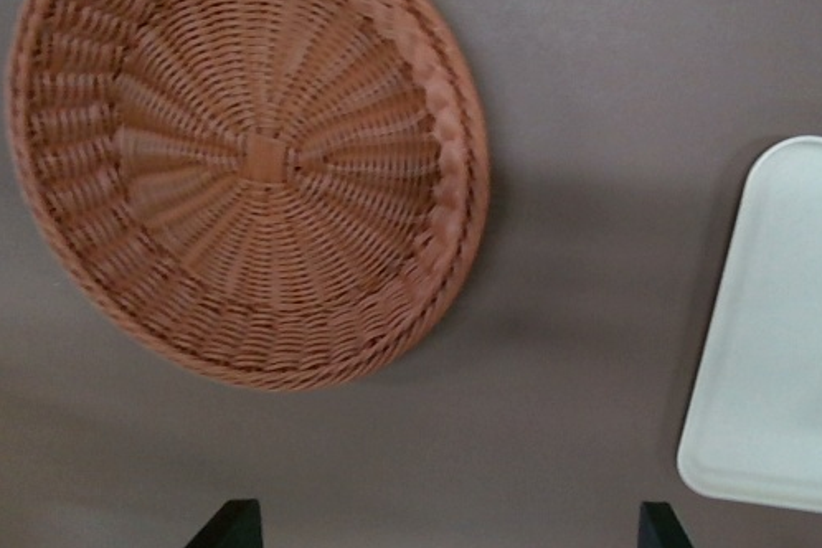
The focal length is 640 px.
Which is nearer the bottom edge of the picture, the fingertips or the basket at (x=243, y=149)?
the fingertips

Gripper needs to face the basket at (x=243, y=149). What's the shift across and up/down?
left: 15.6 centimetres, up: 11.1 centimetres

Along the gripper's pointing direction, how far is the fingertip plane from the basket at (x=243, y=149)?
27.7 centimetres

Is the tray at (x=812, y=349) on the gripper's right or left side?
right

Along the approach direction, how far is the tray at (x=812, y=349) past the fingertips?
27.8 centimetres

